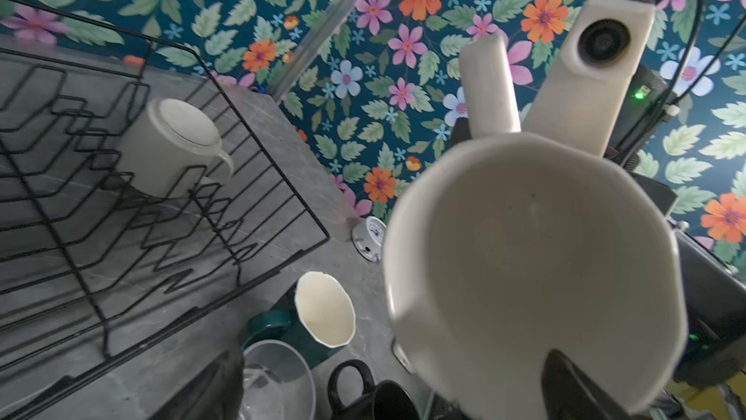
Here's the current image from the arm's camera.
Prompt: Is the dish rack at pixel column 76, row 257 at a distance of less than 0.2 m from the tips of the gripper fingers? Answer in JSON.
Response: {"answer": false}

Prompt: Relative to the hand, does the mug at pixel column 170, row 144 fall on the left or right? Answer in JSON.
Response: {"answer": "left"}

